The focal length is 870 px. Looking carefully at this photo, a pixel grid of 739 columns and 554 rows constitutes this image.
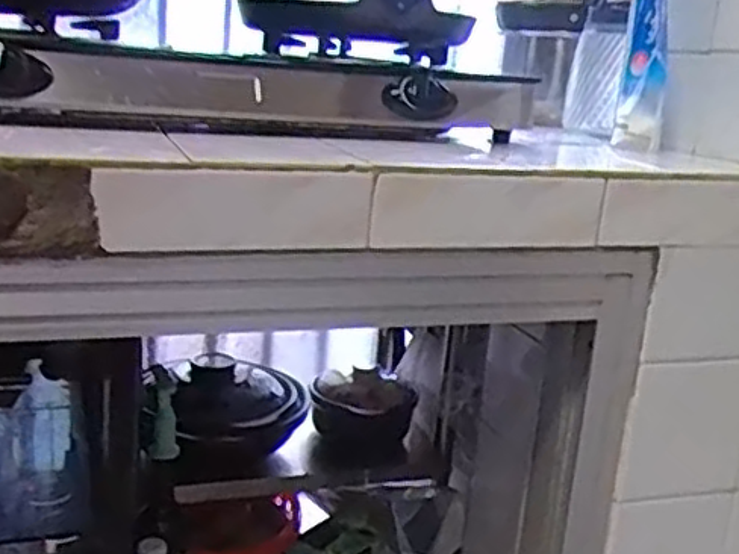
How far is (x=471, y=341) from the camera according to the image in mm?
1183

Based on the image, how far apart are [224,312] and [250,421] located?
45.6 centimetres

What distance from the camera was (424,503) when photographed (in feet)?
3.985

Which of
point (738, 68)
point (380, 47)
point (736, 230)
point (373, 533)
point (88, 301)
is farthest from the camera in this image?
point (373, 533)

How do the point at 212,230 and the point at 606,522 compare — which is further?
the point at 606,522

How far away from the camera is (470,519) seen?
3.970 ft

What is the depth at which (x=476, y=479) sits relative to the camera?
1204 mm

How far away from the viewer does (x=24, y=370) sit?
112.6 centimetres

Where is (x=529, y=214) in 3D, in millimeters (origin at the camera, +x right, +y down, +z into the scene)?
(141, -55, 774)

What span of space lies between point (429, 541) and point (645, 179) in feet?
2.082

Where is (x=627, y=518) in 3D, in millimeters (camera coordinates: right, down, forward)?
(262, 246, 897)

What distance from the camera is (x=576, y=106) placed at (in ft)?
3.930

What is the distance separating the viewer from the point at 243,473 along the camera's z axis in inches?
46.88

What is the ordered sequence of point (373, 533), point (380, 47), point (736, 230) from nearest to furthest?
1. point (736, 230)
2. point (380, 47)
3. point (373, 533)

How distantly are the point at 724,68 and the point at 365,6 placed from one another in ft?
1.282

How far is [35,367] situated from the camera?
1131 mm

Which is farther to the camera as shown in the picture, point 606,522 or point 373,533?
point 373,533

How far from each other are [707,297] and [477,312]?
9.38 inches

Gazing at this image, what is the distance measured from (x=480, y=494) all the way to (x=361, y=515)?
0.558ft

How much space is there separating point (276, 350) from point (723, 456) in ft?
2.553

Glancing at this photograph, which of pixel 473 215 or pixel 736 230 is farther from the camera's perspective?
pixel 736 230

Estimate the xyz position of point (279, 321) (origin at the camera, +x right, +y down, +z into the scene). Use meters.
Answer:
(-0.077, 0.038, 0.745)

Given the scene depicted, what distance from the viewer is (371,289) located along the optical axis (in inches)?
29.83
